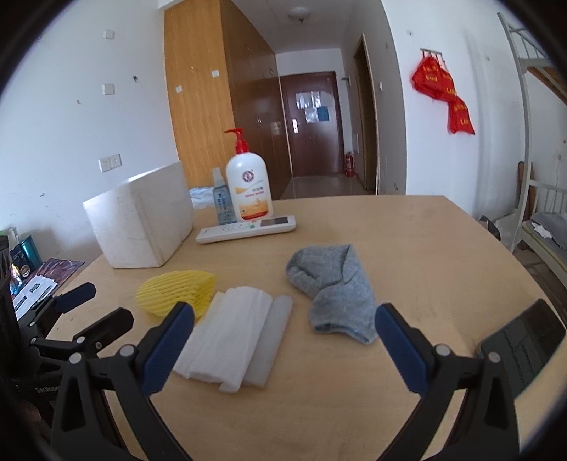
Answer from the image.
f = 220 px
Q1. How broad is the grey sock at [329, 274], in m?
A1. Around 0.063 meters.

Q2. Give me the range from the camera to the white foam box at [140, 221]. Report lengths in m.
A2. Around 0.298 meters.

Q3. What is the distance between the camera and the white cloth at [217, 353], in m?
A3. Around 0.157 meters.

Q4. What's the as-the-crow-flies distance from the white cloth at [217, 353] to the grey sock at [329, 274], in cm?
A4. Around 13.5 centimeters.

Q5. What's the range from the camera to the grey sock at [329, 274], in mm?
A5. Around 222 millimeters.

